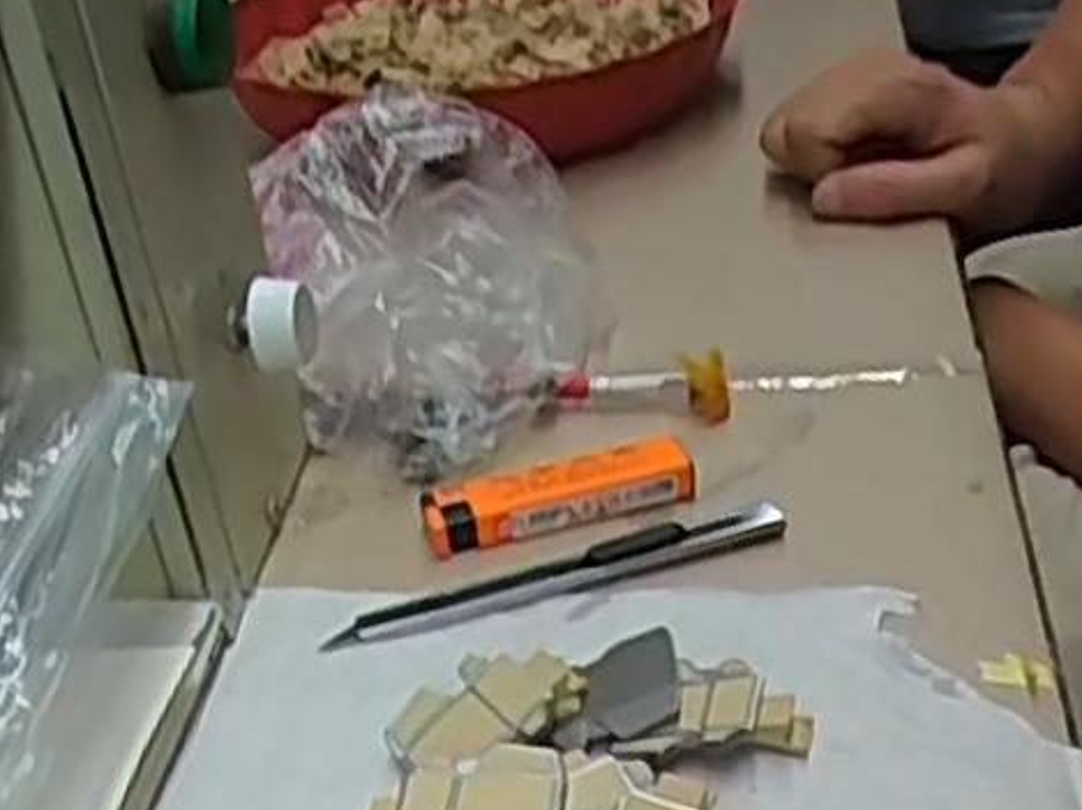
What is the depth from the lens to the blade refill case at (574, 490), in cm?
48.6
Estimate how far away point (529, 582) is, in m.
0.45
